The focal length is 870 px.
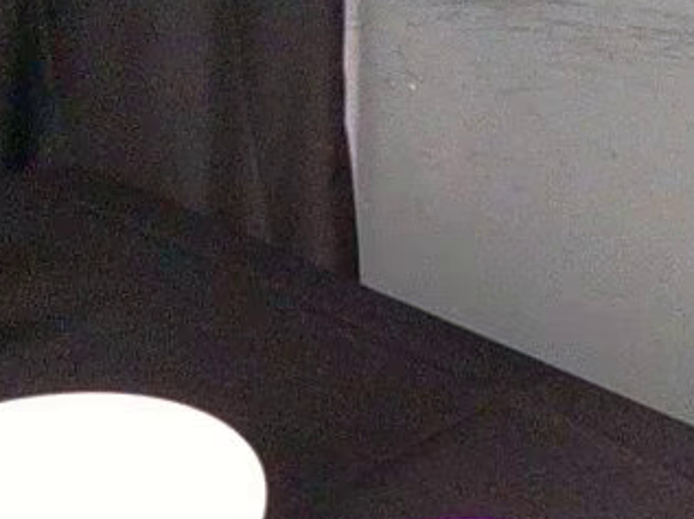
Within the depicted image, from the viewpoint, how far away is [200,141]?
93.1 cm

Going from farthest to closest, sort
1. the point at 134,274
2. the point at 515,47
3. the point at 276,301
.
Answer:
the point at 515,47
the point at 134,274
the point at 276,301

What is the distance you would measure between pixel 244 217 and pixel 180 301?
0.42 meters

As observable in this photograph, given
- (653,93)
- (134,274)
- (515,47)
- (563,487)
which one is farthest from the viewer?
(515,47)

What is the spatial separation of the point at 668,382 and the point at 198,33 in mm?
570

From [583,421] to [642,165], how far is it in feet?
1.24

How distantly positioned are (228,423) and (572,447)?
0.17 meters

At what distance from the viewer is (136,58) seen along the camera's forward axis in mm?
884

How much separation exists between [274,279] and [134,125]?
0.38 metres

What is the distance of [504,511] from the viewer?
356 millimetres

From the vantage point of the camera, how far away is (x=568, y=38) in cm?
75.8

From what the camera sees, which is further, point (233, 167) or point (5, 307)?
point (233, 167)

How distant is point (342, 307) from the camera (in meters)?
0.55

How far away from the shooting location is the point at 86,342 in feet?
1.69

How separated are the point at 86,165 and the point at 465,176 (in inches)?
14.95

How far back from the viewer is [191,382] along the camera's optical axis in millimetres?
467

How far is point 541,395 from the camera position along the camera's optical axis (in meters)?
0.44

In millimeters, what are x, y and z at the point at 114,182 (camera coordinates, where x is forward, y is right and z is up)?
(819, -212, 69)

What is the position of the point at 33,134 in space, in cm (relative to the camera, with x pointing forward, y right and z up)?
(86.0, -29.8, 11.8)

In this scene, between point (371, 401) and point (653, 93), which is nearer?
point (371, 401)

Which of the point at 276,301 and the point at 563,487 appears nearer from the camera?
the point at 563,487

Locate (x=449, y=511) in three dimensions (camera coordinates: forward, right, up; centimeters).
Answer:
(35.8, 4.4, -10.7)

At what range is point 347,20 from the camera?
961mm
